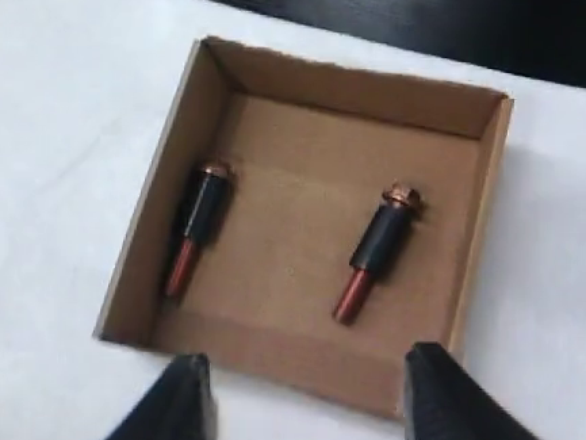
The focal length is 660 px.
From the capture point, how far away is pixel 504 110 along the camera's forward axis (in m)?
0.30

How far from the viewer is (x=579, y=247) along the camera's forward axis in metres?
0.33

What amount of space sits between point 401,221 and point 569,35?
0.15 meters

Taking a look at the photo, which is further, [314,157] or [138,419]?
[314,157]

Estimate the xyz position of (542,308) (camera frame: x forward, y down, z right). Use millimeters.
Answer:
(327, 43, 122)

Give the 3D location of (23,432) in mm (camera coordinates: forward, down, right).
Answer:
(340, 106, -135)

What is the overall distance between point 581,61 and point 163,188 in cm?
23.5

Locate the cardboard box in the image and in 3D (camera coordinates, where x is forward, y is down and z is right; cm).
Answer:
[474,236], at (29.7, 0.7, 8.1)

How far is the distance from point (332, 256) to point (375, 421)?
0.271 feet

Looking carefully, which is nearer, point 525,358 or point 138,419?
point 138,419

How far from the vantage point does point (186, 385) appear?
0.10m

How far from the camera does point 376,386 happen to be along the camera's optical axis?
328mm

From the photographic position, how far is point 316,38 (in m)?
0.37

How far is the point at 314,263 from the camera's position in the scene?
34.4 centimetres

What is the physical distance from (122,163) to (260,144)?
7.7 centimetres

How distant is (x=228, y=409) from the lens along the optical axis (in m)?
0.33

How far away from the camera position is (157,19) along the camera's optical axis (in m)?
0.39
